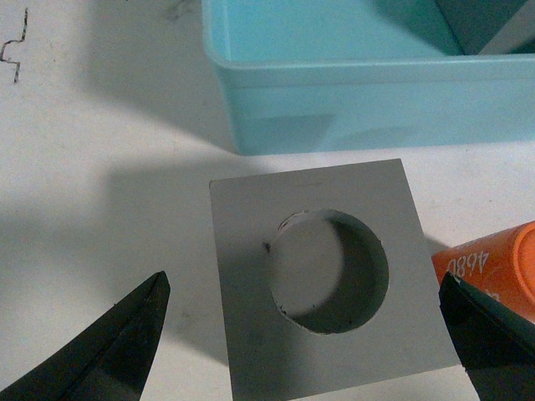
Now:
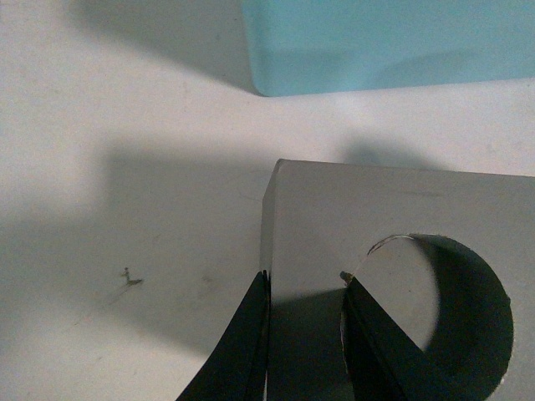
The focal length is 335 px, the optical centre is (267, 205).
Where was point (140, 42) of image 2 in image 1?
[138, 105]
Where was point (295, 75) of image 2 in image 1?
[267, 141]
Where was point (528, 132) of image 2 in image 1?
[468, 190]
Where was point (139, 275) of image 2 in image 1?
hidden
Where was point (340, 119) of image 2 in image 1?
hidden
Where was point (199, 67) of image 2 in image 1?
[187, 128]
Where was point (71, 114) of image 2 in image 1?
[74, 166]
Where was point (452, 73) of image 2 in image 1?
[401, 140]
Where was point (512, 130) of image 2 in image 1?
[454, 188]
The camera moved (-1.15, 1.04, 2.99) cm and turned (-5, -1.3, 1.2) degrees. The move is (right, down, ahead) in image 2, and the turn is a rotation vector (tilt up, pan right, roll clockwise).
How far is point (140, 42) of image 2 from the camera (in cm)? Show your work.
In image 1: (138, 105)
Lens distortion: small
With the camera's turn undone = (138, 105) rotated by (5, 1.3, -1.2) degrees = (141, 76)
Shift in y = 76 - 42 = 34 px
Pixels from centre = 76 - 205 = -129 px
Depth = (focal length * move down - pixels from centre * move ahead) / shift = (335 * 1.04 - (-129) * 2.99) / 34 = (348.4 - (-385.71)) / 34 = 734.11 / 34 = 21.6 cm
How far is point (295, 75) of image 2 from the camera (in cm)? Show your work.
In image 1: (267, 141)
Lens distortion: small
With the camera's turn undone = (267, 141) rotated by (5, 1.3, -1.2) degrees = (273, 110)
Shift in y = 110 - 75 = 35 px
Pixels from centre = 110 - 205 = -95 px
Depth = (focal length * move down - pixels from centre * move ahead) / shift = (335 * 1.04 - (-95) * 2.99) / 35 = (348.4 - (-284.05)) / 35 = 632.45 / 35 = 18.1 cm
